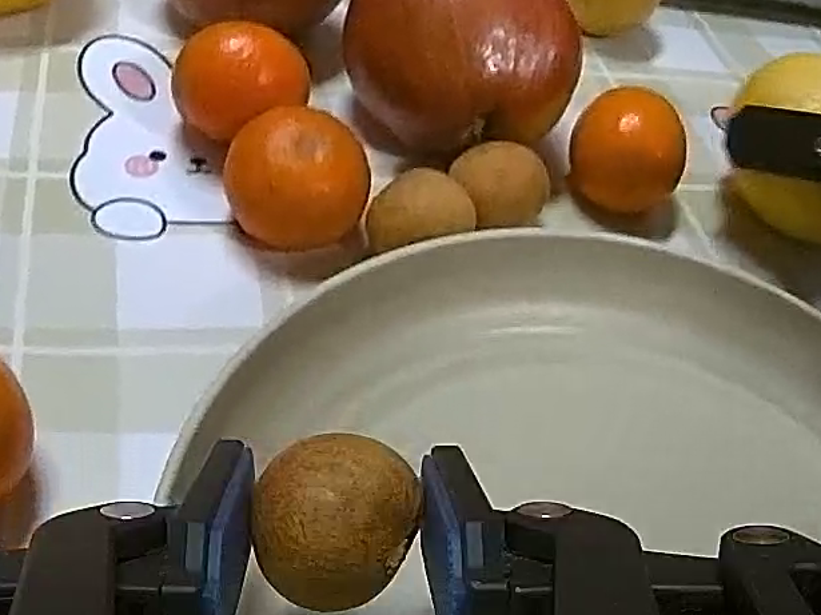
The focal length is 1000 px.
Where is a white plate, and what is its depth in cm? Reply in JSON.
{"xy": [642, 384], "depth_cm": 23.2}
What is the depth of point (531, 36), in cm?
27.2
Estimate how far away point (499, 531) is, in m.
0.11
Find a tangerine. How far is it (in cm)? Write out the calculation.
Location: (294, 167)
Endpoints: (223, 178), (370, 178)
Size in the image = 370 − 223 = 147 px
Actual size ≈ 3.7 cm
Distance = focal length × actual size / size in the image = 1000 × 3.7 / 147 = 25.2 cm
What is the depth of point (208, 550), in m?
0.11
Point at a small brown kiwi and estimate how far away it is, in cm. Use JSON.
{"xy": [338, 504], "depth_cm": 13.6}
